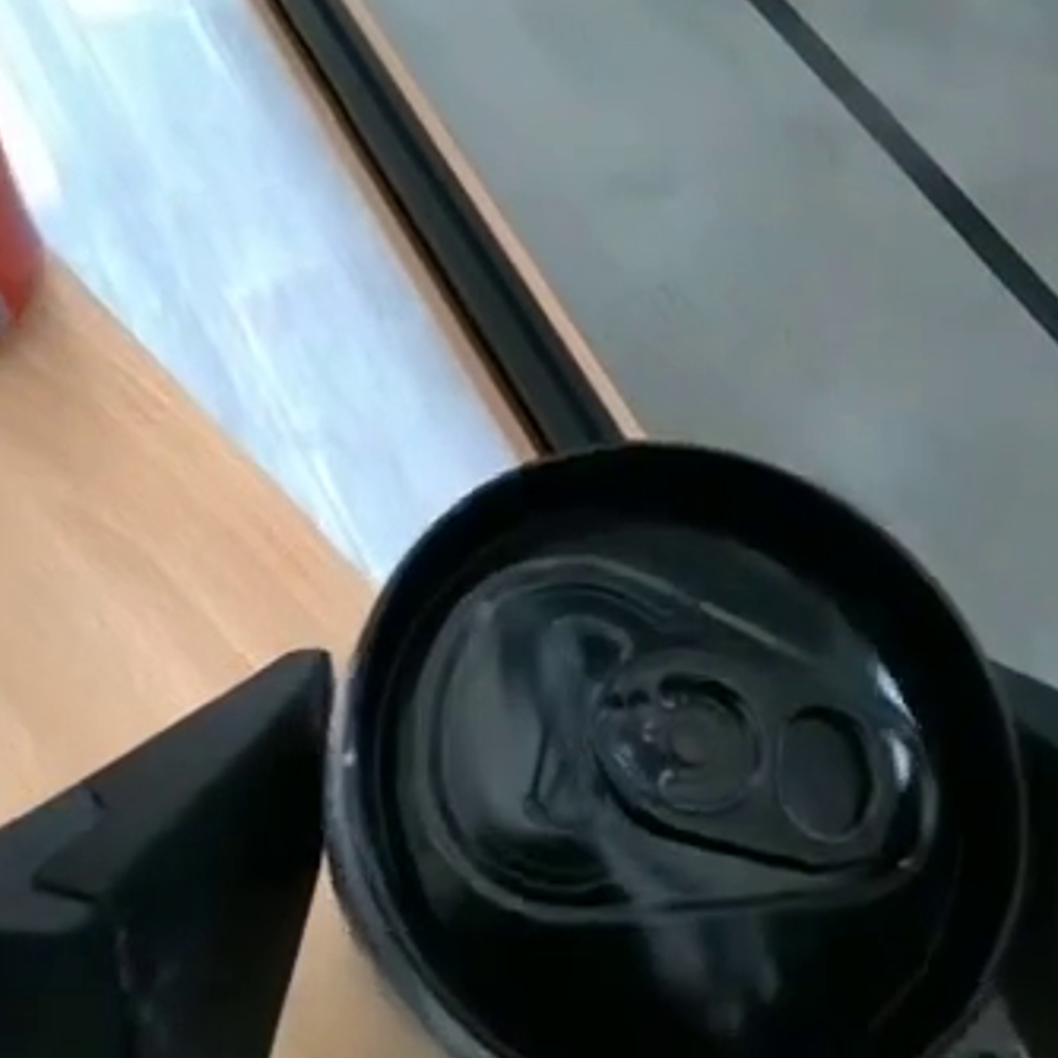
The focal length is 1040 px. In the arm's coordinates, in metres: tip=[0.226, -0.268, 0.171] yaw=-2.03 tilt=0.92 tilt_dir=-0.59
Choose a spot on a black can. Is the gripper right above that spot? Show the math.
Black can: pixel (673, 777)
Where the gripper would land: (620, 716)
Error right in the image ~ -0.001 m
Error up in the image ~ -0.014 m
Image right, in the arm's axes = (cos(yaw), sin(yaw)) = (cos(-2.03), sin(-2.03)) = (-0.443, -0.896)
Image up, in the arm's axes = (-sin(yaw), cos(yaw)) = (0.896, -0.443)
Move = error right * image right + error up * image up = -0.001 * (-0.443, -0.896) + (-0.014) * (0.896, -0.443) = (-0.012, 0.007) m
Goal = tip + move = (0.226, -0.268) + (-0.012, 0.007) = (0.214, -0.261) m
Length of the move = sqrt((-0.012)**2 + 0.007**2) = 0.014 m
Lined up (within 0.02 m)? 0.014 < 0.02, so yes
